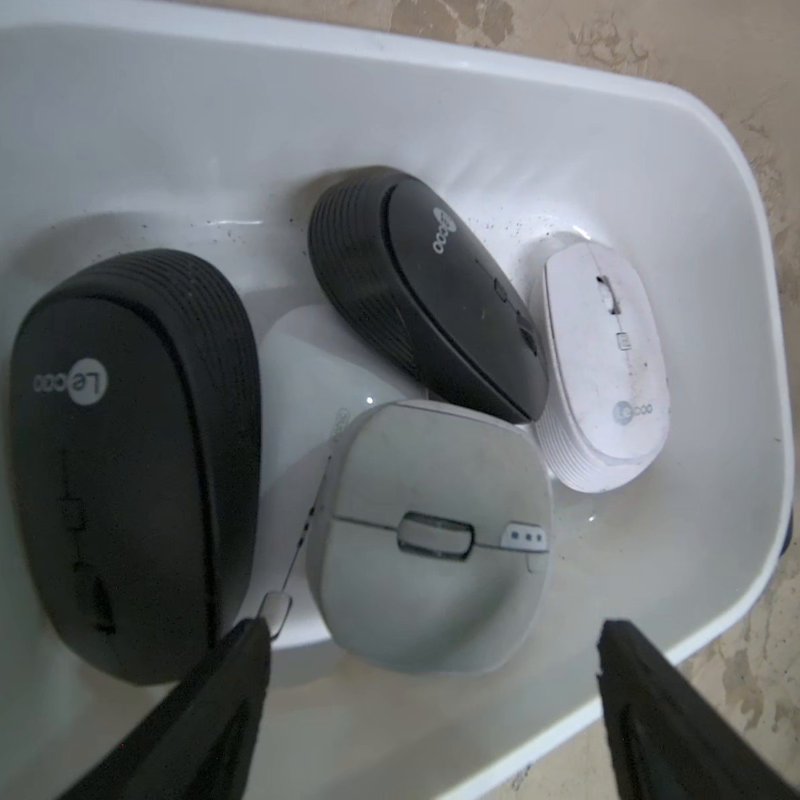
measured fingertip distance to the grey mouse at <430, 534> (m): 0.021
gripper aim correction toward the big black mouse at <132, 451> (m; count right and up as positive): [-0.062, 0.037]
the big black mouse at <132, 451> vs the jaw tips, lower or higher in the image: higher
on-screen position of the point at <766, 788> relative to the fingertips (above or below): below
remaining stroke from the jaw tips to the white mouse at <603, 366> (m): 0.096
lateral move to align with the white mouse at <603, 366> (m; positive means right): 0.063
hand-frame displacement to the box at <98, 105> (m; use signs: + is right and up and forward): [-0.067, 0.095, 0.039]
